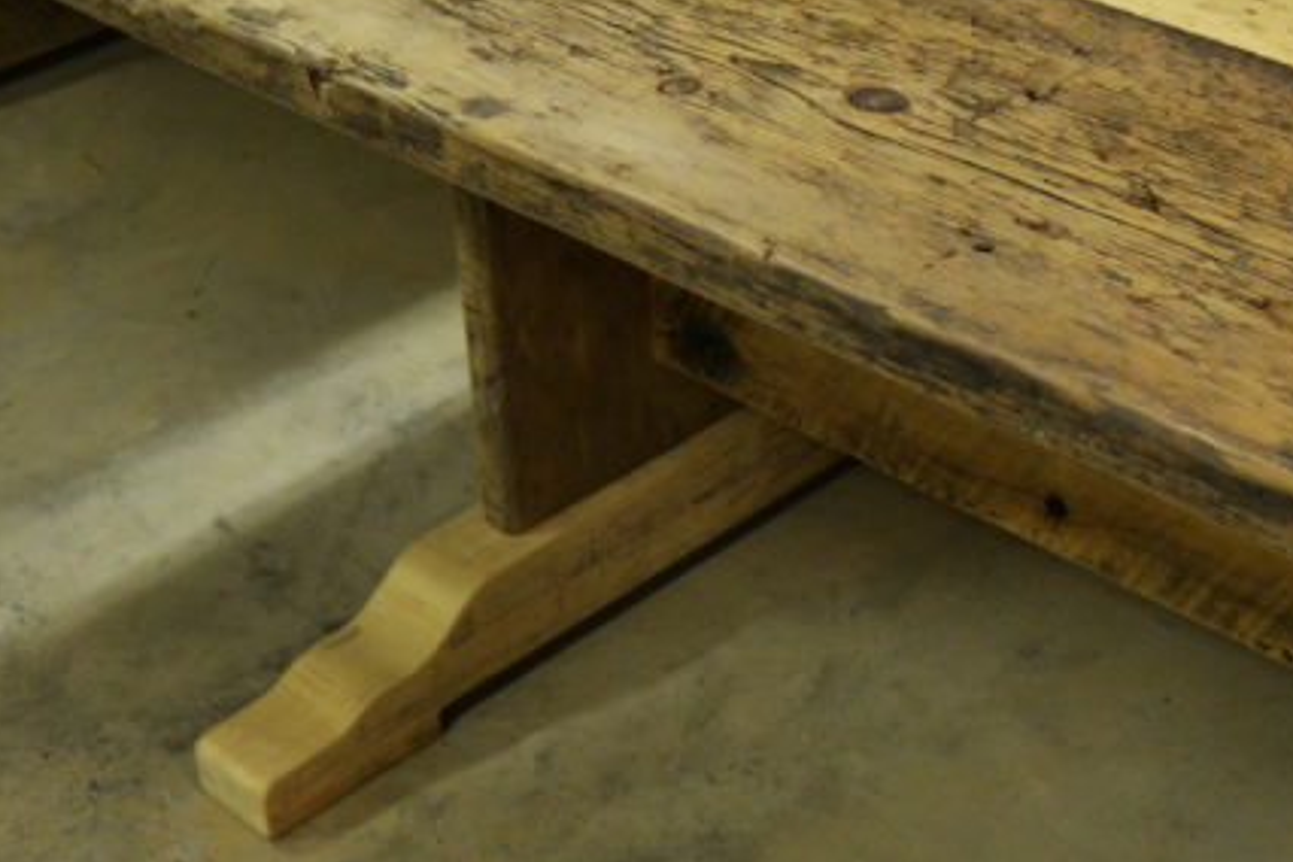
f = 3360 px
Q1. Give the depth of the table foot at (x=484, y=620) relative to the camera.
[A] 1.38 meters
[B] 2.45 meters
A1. B

